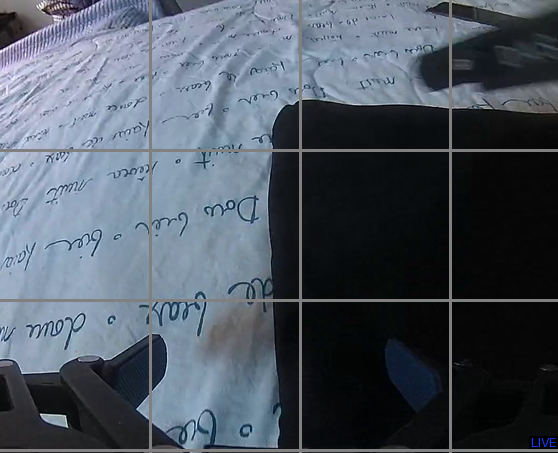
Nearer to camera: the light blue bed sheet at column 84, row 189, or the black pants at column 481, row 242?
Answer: the black pants
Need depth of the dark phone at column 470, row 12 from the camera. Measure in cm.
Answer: 45.7 cm
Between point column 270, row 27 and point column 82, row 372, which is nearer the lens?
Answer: point column 82, row 372
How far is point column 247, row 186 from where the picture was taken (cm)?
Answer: 25.0 cm
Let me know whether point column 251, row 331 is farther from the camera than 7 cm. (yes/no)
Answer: yes
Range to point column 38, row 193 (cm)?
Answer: 29.3 cm
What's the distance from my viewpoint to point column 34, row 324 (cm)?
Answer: 19.6 cm
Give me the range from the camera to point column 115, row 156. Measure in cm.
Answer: 30.5 cm
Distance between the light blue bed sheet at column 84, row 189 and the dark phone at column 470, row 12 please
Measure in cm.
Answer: 53.8 cm
